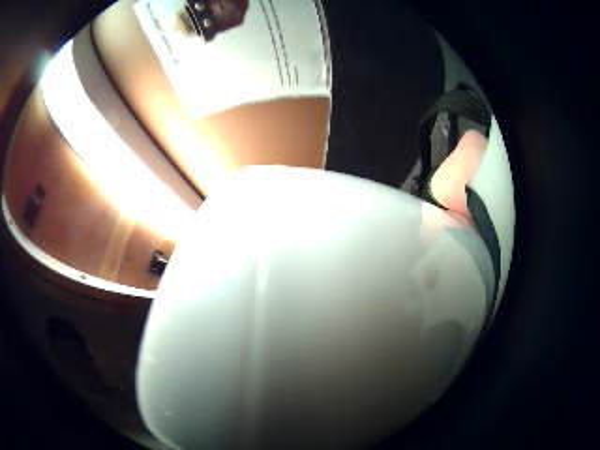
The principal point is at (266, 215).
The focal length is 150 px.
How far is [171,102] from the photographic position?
0.187m

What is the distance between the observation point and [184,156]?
0.311 m

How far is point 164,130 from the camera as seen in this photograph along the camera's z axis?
0.243 meters

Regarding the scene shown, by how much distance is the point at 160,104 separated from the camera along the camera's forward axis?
18.7cm

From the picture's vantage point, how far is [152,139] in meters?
0.265

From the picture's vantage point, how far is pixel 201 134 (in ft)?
0.831

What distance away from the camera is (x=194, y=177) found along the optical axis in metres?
0.377
